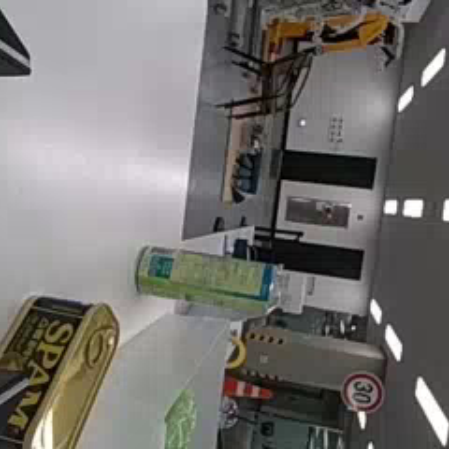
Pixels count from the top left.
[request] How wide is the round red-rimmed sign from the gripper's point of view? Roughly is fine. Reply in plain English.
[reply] The round red-rimmed sign: about 0.5 m.
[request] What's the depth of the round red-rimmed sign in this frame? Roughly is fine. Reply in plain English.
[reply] The depth is 4.5 m.
